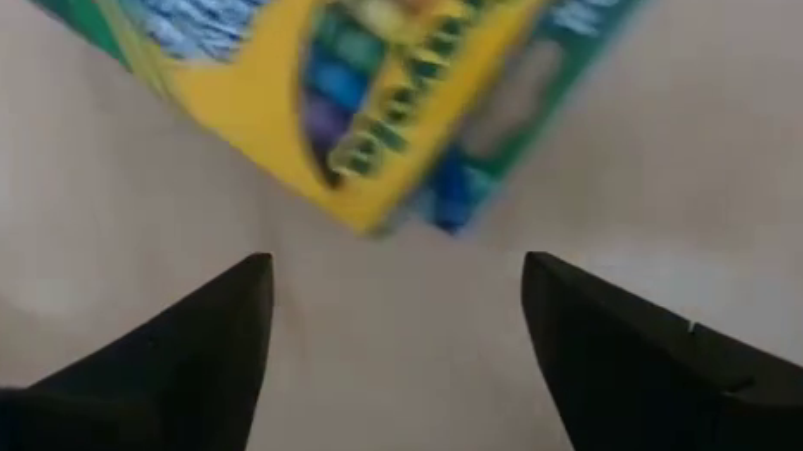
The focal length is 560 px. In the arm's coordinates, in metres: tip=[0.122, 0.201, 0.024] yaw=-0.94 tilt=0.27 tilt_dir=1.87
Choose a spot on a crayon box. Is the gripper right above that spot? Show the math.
Crayon box: at (304, 21)
Spot straight below the gripper: (418, 214)
Error right in the picture ≈ -0.020 m
Error up in the picture ≈ 0.047 m
Picture right, in the arm's axes = (cos(yaw), sin(yaw)) = (cos(-0.94), sin(-0.94)) = (0.590, -0.808)
Picture up, in the arm's axes = (-sin(yaw), cos(yaw)) = (0.808, 0.590)
Move = error right × picture right + error up × picture up = -0.020 × (0.590, -0.808) + 0.047 × (0.808, 0.590) = (0.026, 0.044) m
Target = tip + move = (0.122, 0.201) + (0.026, 0.044) = (0.148, 0.245) m
Length of the move = √(0.026² + 0.044²) = 0.051 m
Lined up (within 0.02 m)? 0.051 ≥ 0.02, so no
